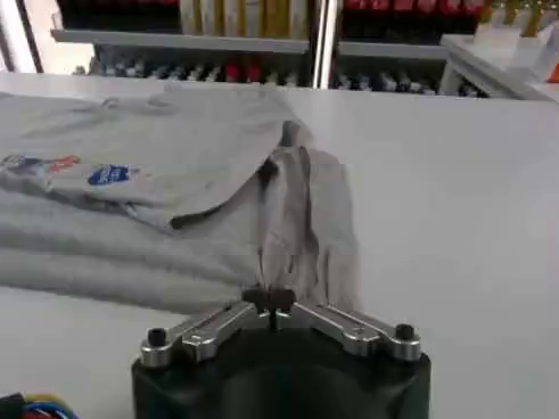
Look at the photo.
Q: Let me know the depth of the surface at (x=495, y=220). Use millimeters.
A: Maybe 327 mm.
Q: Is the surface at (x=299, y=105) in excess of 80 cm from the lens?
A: No.
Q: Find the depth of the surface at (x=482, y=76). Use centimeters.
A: 87.4 cm or so.
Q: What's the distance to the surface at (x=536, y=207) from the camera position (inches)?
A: I'd estimate 13.6 in.
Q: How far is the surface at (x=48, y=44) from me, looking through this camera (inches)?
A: I'd say 72.6 in.
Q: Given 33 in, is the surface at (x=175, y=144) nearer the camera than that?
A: Yes.
